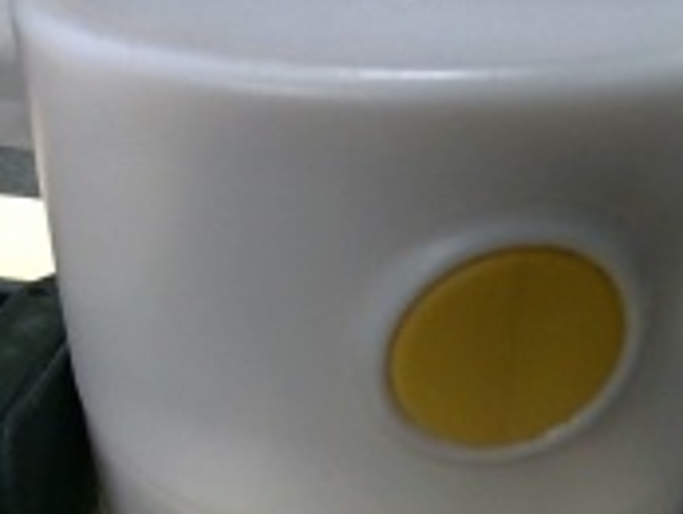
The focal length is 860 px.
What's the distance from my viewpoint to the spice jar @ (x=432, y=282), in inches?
1.7 in.
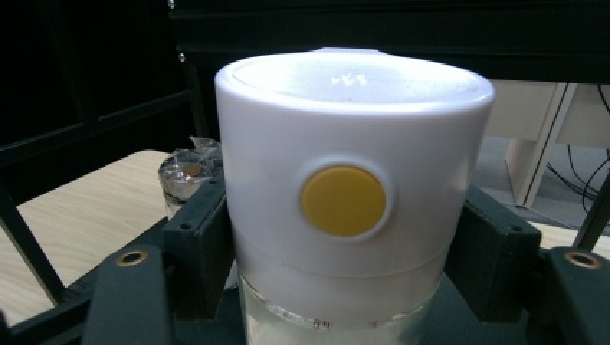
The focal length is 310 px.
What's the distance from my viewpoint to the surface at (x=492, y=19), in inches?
8.3 in.
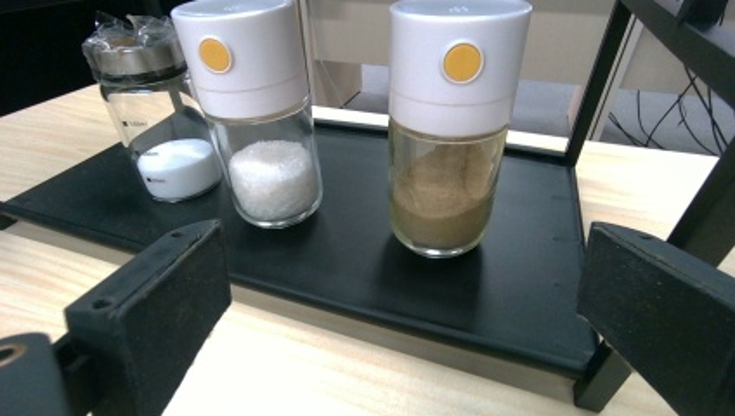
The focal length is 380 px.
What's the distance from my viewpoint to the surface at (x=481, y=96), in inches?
6.1 in.
